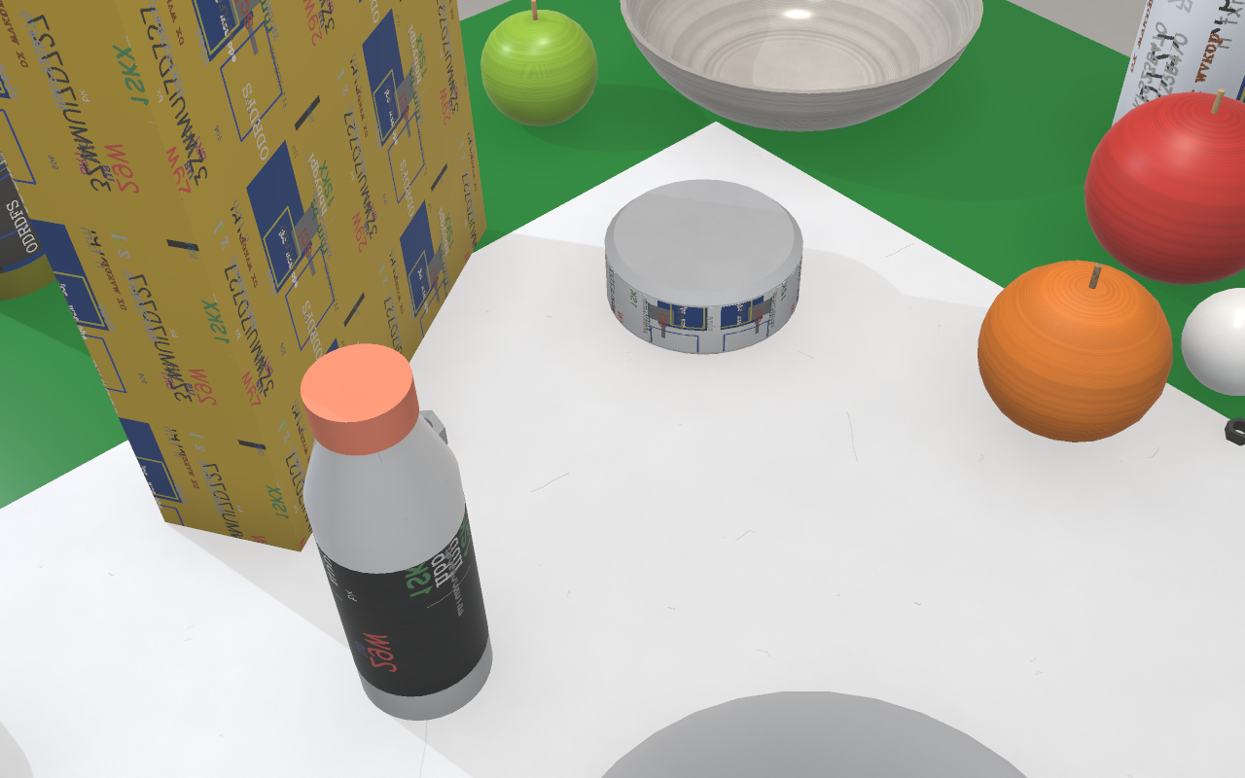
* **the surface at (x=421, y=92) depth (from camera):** 50.9 centimetres
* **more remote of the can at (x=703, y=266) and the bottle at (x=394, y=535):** the can
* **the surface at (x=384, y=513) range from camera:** 35.5 centimetres
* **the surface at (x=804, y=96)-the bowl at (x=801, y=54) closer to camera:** the surface at (x=804, y=96)
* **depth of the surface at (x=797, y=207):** 61.5 centimetres
